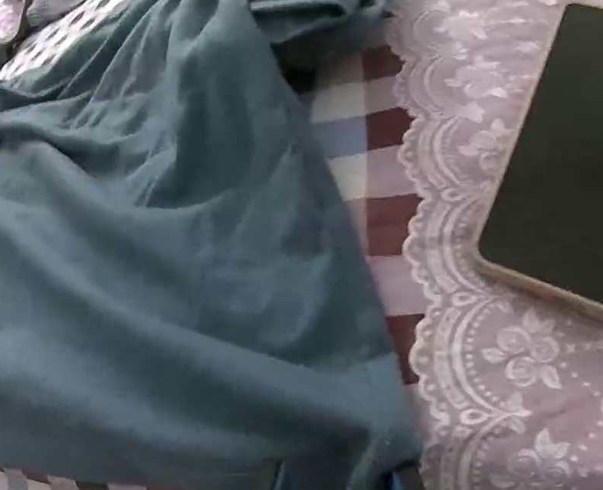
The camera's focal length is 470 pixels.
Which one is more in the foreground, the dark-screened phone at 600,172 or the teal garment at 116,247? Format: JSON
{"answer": "dark-screened phone"}

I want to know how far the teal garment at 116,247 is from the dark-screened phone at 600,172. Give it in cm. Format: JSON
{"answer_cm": 20.0}

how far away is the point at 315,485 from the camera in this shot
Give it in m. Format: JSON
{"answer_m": 0.140}

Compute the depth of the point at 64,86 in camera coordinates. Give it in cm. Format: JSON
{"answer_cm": 34.1}

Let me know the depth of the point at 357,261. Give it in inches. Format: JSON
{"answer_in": 6.5}

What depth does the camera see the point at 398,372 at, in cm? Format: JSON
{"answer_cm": 14.5}

